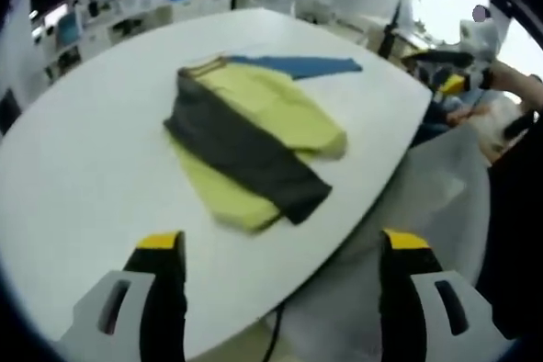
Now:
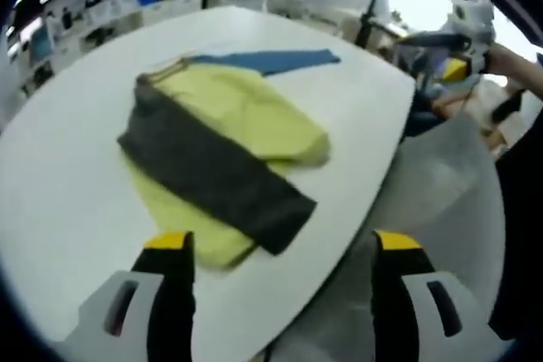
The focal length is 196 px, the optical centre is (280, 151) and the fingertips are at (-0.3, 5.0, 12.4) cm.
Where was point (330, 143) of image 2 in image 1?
[347, 141]
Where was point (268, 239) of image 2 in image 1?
[291, 211]
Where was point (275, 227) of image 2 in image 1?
[296, 202]
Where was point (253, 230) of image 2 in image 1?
[279, 202]
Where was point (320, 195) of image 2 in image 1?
[336, 181]
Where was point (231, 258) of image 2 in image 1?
[260, 223]
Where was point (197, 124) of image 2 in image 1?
[237, 116]
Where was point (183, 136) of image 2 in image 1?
[224, 125]
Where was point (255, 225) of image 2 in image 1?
[281, 199]
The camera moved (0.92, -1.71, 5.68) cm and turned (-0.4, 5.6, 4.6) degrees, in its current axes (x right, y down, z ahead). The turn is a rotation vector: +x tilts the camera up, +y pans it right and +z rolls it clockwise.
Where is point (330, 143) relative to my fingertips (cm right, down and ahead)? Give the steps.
In image 1: (347, 141)
Lens distortion: small
Corrected for the turn = (347, 141) rotated by (0.4, -5.6, -4.6) degrees = (325, 135)
Shift in y = 135 - 143 = -8 px, too small to triangulate
Depth by eye ≈ 28.2 cm
Right of the camera = (x - centre x) * depth / focal length = (330 - 280) * 28.2 / 196 = 7.2 cm
Down from the camera = (y - centre y) * depth / focal length = (143 - 151) * 28.2 / 196 = -1.2 cm
Offset = (right, down, depth) - fingertips = (7.2, -1.2, 28.2) - (-0.3, 5.0, 12.4) = (7.5, -6.2, 15.8) cm
If I closed now, would that point be between the fingertips? no
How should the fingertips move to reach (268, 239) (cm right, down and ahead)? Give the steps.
In image 1: (291, 211)
Lens distortion: too large to triangulate
Depth by eye ≈ 19.1 cm
Right of the camera ≈ -1.3 cm
Down from the camera ≈ 9.2 cm
Offset = (right, down, depth) - fingertips = (-1.3, 9.2, 19.1) - (-0.3, 5.0, 12.4) = (-1.0, 4.2, 6.7) cm
If I closed now, would that point be between the fingertips? no
